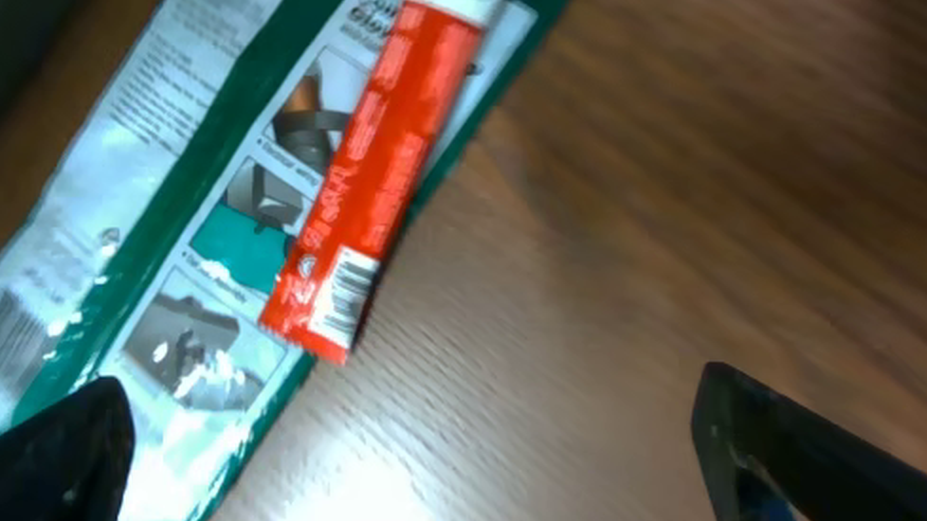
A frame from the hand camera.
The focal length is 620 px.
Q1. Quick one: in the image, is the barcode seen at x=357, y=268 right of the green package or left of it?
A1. Right.

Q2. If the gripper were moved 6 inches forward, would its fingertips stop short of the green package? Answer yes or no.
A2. No.

